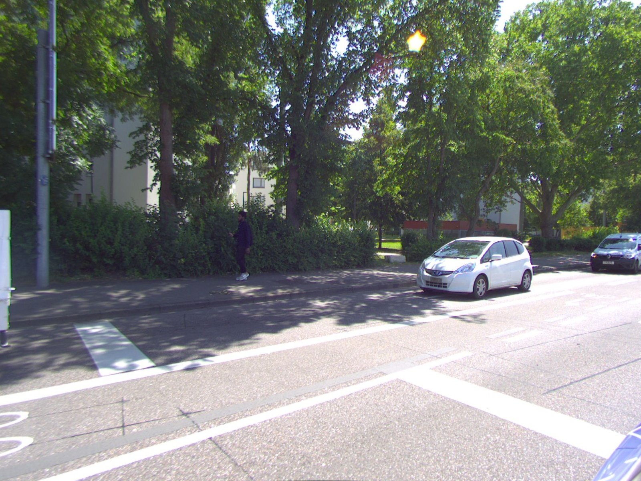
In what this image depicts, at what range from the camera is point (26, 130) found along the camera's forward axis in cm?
935

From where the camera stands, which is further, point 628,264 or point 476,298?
point 628,264

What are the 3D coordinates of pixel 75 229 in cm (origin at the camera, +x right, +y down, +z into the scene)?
(-605, -27, 984)

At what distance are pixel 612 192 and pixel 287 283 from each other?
156ft

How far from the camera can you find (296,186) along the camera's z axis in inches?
596

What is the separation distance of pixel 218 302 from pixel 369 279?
514 cm

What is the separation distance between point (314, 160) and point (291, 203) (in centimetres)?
177

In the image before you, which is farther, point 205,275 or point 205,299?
point 205,275

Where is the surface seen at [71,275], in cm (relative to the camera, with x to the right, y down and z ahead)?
(-614, 84, 986)

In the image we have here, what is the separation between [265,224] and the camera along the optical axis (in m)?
14.7

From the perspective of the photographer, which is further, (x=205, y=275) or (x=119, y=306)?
(x=205, y=275)

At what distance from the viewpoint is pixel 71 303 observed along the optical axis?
734 centimetres

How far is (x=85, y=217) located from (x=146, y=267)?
189 centimetres

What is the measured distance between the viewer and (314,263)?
1380 centimetres

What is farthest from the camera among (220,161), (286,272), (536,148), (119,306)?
(220,161)

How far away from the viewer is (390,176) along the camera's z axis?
67.9 feet

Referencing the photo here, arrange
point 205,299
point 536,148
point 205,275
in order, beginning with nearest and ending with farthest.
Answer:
point 205,299
point 205,275
point 536,148

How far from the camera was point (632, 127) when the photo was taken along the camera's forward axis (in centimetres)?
3077

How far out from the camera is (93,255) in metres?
9.83

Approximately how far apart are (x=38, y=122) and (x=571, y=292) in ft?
45.3

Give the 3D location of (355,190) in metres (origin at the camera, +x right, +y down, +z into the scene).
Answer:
(2.84, -3.88, 31.82)

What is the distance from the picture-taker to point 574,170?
28505mm

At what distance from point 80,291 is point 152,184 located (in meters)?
4.93
